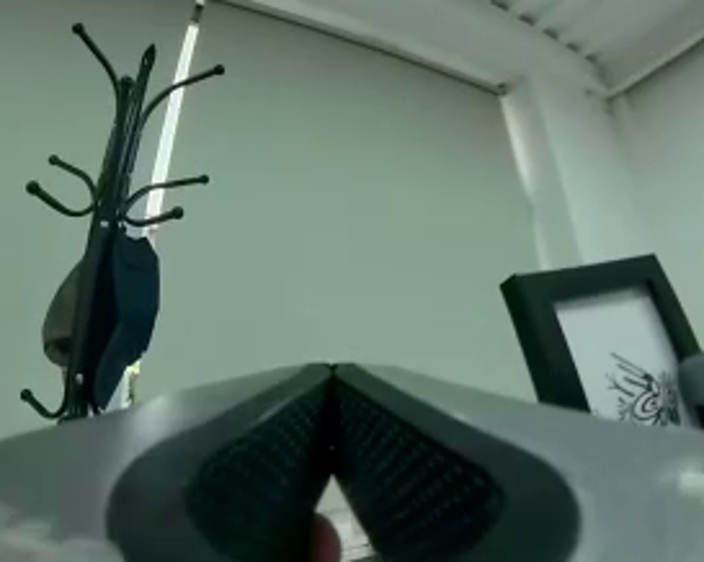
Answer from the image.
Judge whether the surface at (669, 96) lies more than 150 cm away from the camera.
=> yes
